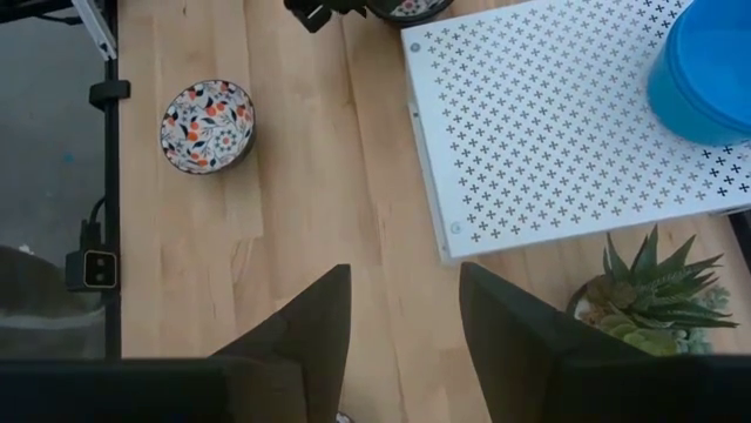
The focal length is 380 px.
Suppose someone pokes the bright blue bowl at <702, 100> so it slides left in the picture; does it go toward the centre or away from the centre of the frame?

Toward the centre.

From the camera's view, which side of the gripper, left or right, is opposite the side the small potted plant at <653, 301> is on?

Left.

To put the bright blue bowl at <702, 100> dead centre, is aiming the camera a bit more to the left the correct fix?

No.

